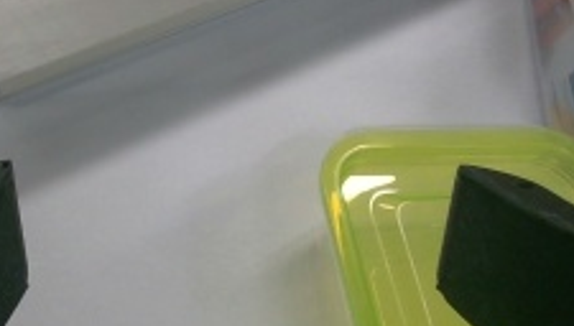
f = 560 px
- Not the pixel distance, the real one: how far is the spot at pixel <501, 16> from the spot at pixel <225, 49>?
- 16.5cm
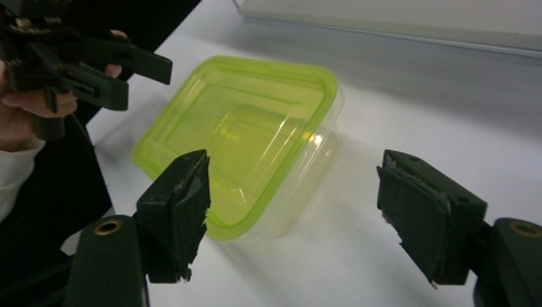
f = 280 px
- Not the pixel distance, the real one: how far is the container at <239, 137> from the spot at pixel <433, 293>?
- 17.0cm
